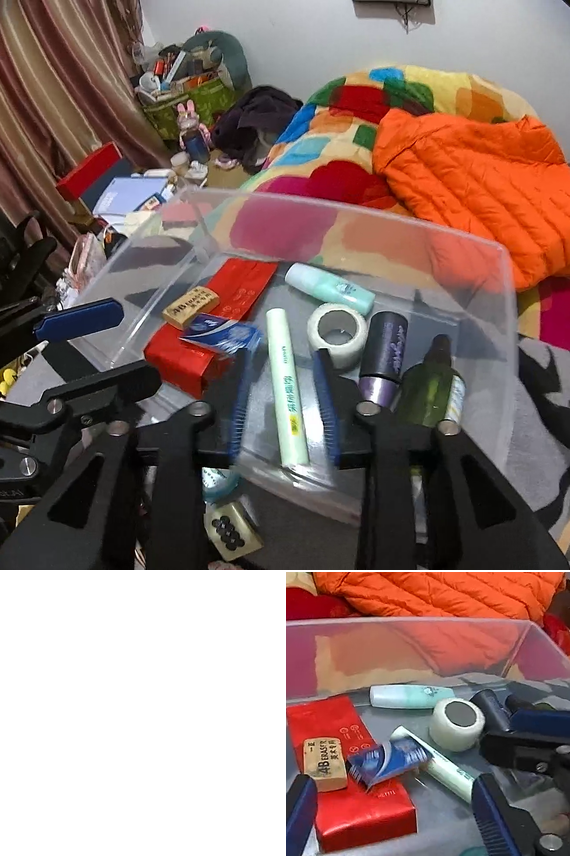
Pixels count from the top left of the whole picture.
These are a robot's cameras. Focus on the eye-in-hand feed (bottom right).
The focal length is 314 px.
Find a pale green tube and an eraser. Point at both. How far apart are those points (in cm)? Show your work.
Pale green tube: pixel (449, 772), depth ≈ 20.6 cm
Eraser: pixel (326, 762), depth ≈ 17.6 cm
Offset across the image ≈ 7.7 cm
Depth offset = 20.6 − 17.6 = 3.0 cm
Distance = √(offset across the image² + depth offset²) = √(7.7² + 3.0²) = 8.3 cm
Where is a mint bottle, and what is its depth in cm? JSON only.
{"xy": [411, 696], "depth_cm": 25.4}
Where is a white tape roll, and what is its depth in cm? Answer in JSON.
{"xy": [457, 723], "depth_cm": 23.4}
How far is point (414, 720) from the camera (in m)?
0.26
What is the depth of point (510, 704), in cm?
26.7
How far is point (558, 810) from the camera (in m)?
0.18
